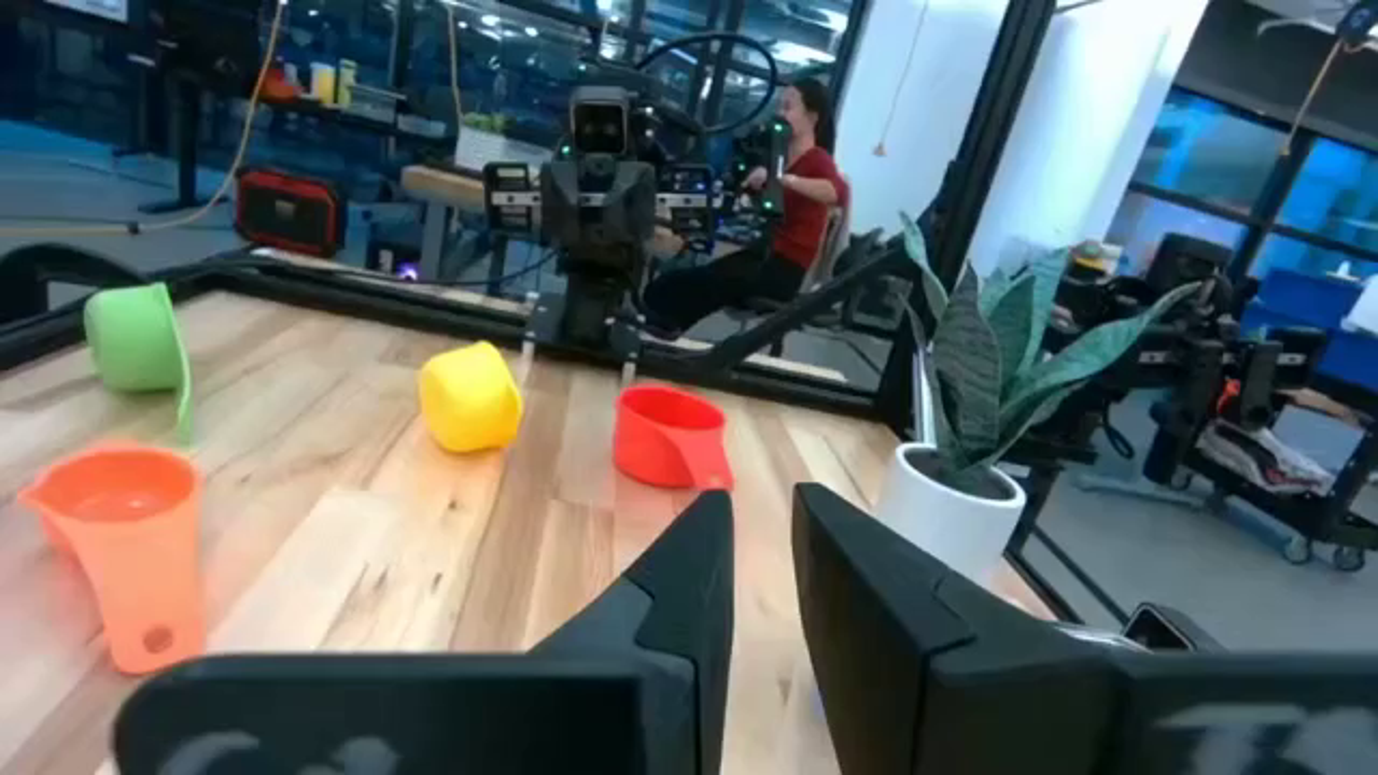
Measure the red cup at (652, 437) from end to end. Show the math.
Actual span ≈ 8.3 cm
Edge pixels: (614, 437), (722, 437)
Apparent span = 722 - 614 = 108 px
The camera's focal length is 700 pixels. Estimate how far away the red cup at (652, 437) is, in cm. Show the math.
Depth = focal length × actual span / apparent span = 700 × 8.3 / 108 = 53.8 cm
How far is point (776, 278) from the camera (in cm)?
249.4
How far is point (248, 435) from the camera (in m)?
0.452
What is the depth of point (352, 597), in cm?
34.0
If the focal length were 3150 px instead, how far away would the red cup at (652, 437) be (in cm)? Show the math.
Depth = focal length × actual span / apparent span = 3150 × 8.3 / 108 = 242.1 cm
